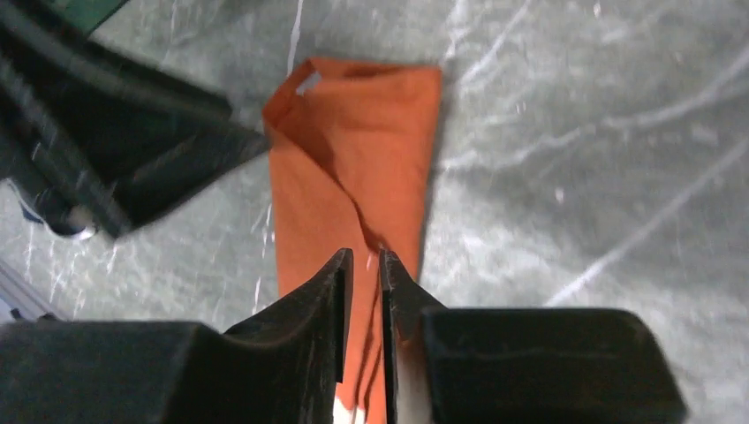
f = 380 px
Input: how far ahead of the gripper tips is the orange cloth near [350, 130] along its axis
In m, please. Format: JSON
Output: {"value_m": 0.083}
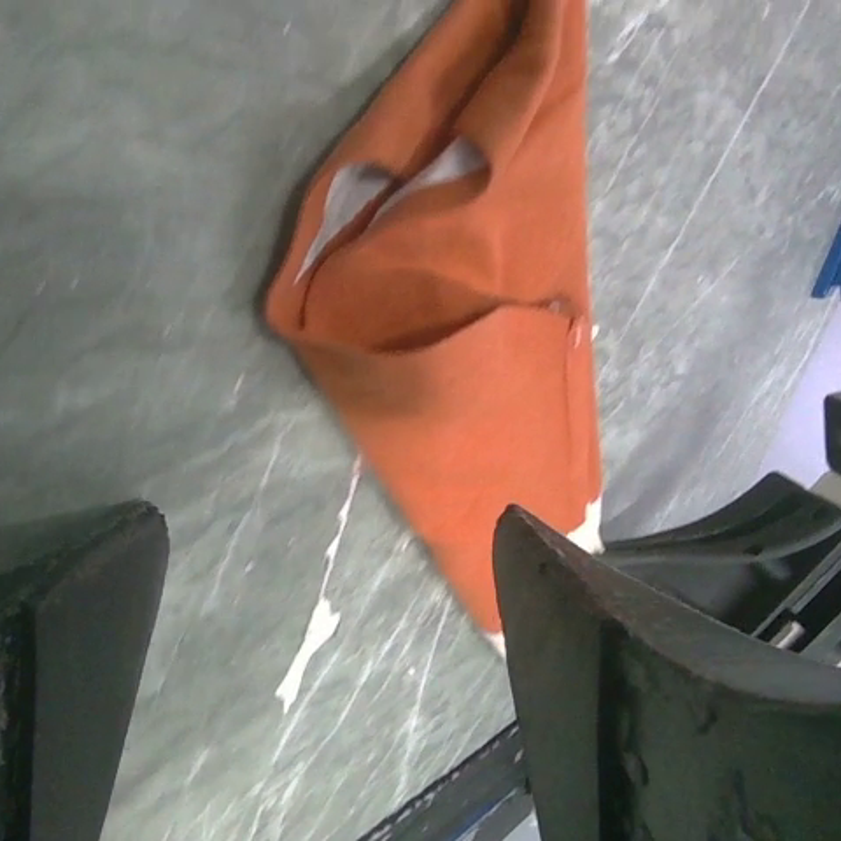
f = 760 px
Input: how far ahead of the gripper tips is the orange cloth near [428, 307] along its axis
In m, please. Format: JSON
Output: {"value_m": 0.051}
